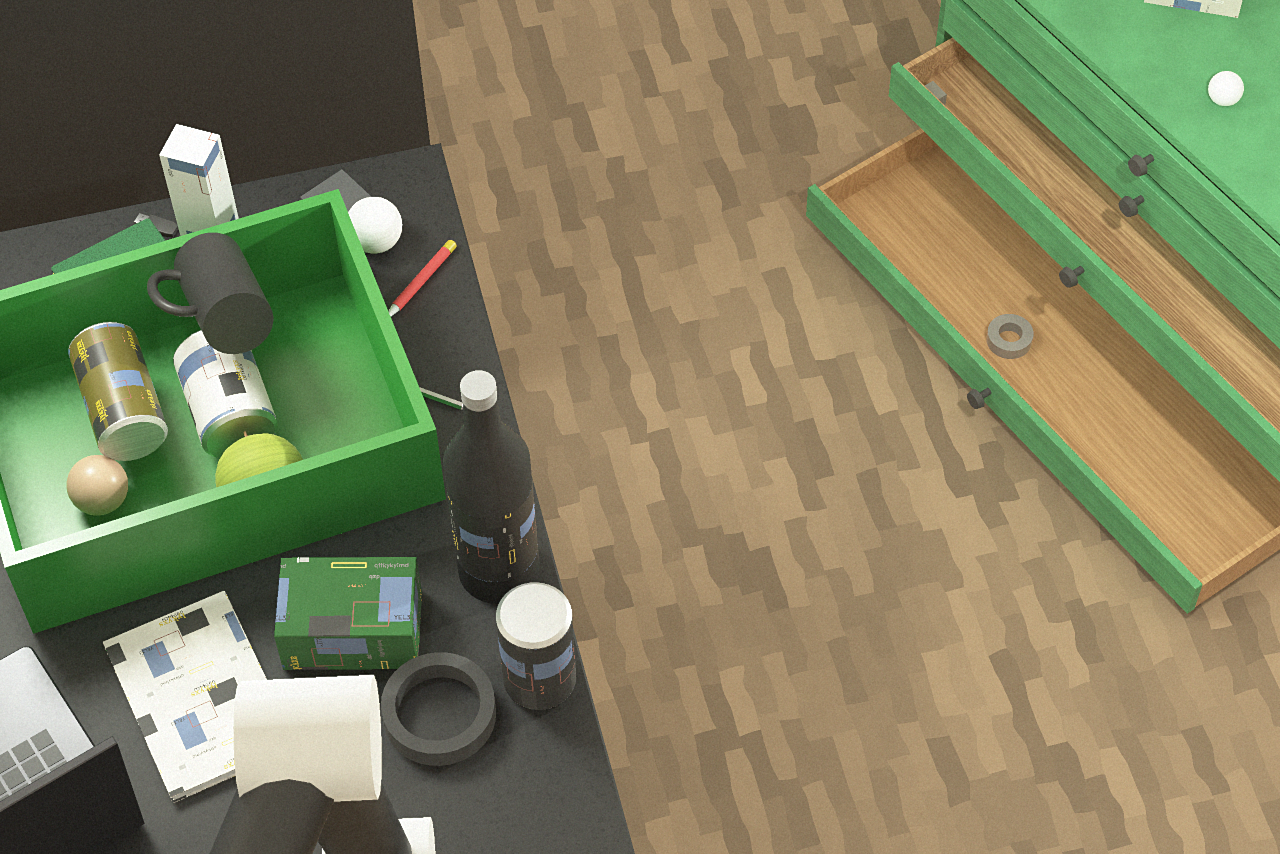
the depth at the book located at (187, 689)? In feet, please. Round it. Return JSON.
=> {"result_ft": 8}
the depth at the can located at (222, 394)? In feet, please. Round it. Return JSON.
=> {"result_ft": 8}
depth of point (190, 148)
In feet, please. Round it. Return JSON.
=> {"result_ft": 8}
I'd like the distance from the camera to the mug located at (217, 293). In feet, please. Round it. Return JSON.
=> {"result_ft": 8}
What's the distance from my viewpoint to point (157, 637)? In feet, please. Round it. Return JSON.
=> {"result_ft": 8}
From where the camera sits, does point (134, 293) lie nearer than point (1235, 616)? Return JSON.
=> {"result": true}
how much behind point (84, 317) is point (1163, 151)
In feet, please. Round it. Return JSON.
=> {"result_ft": 2}
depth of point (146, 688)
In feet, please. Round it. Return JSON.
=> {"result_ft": 8}
